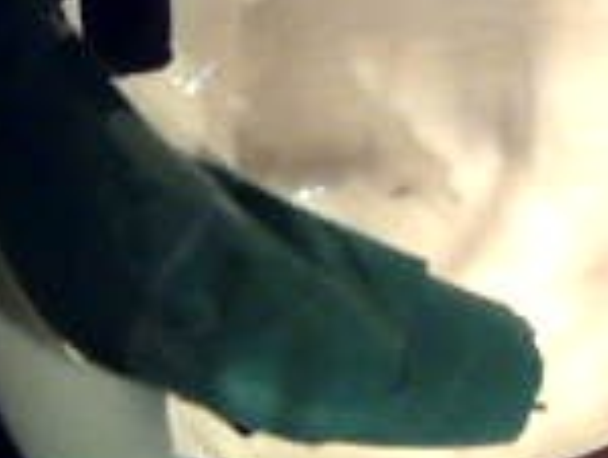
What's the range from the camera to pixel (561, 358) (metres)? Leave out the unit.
0.152
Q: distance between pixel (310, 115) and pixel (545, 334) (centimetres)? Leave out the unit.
18.6
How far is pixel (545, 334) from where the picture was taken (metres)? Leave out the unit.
0.148
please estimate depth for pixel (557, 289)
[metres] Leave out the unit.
0.134
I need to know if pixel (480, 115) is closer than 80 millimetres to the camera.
Nope.
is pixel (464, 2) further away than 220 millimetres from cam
Nope.
